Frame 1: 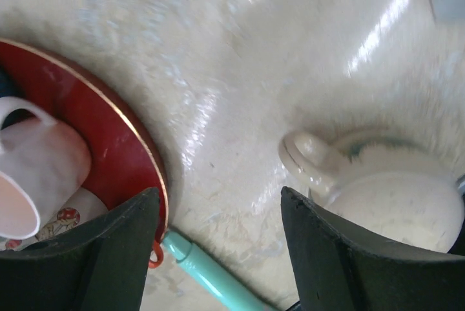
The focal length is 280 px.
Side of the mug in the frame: left.
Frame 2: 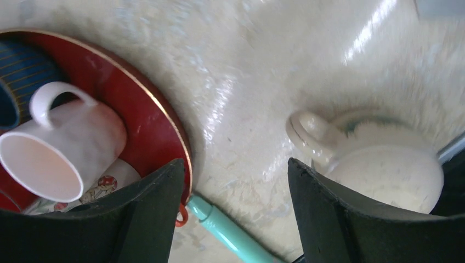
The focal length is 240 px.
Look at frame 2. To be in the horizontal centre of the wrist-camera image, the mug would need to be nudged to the right.
